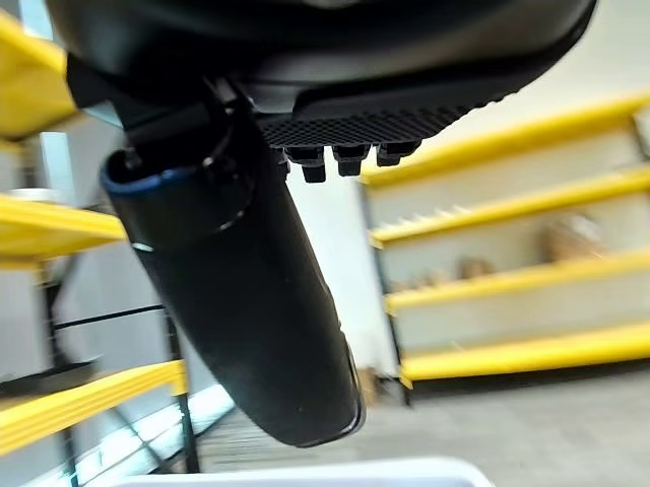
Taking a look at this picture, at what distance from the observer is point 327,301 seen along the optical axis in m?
0.073

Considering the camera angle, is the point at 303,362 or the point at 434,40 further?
the point at 303,362

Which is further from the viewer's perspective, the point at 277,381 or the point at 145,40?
the point at 277,381

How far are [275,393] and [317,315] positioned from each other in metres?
0.025

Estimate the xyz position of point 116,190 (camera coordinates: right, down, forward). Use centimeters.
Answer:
(-3.5, -1.0, 5.2)

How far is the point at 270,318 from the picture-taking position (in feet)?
0.216

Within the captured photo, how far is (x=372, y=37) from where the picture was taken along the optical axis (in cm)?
4.4

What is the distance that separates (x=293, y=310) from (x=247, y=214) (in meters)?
0.023

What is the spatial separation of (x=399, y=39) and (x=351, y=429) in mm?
94

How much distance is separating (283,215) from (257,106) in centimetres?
2.0

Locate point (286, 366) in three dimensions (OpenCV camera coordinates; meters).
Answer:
(-0.009, 0.028, 0.073)

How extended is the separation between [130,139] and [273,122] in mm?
25

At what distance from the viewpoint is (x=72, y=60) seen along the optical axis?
0.047 metres

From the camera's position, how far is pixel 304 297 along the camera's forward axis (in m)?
0.066

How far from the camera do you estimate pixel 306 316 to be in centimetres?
6.8

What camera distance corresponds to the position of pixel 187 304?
0.062 meters

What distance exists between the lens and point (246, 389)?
75 mm

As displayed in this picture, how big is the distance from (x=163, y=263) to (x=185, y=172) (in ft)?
0.060

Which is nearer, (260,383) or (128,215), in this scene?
(128,215)

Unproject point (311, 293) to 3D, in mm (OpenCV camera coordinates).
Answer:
(-3, 9, 67)

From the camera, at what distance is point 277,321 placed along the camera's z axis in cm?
6.7
